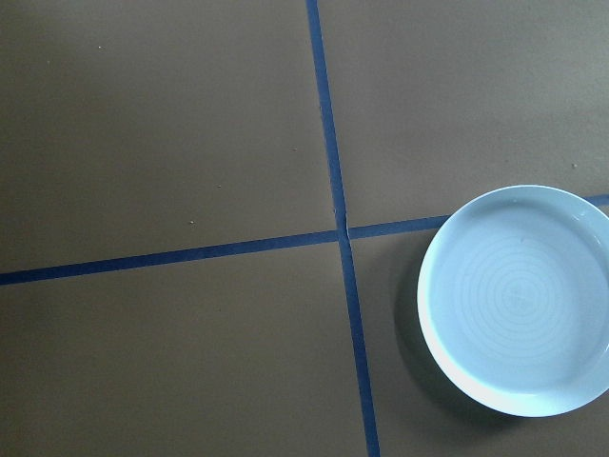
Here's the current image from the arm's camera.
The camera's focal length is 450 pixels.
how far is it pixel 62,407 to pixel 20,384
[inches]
Just about 1.5 inches.
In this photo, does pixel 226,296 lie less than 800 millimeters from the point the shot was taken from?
Yes.
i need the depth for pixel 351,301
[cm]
Depth: 37.3 centimeters.
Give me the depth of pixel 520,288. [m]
It's 0.369 meters away.
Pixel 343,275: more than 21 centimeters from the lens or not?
Yes.
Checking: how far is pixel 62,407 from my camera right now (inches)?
Around 14.2 inches.
